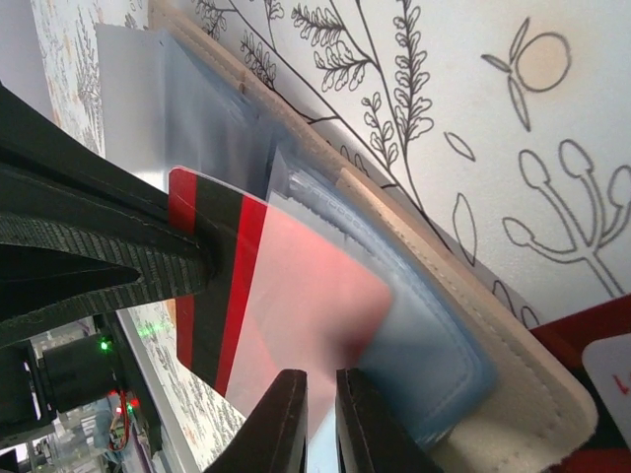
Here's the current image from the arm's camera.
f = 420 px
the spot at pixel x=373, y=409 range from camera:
0.070 metres
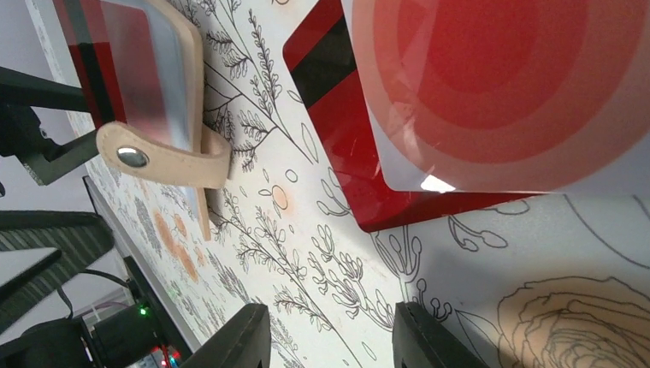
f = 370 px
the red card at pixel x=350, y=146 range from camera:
0.090 metres
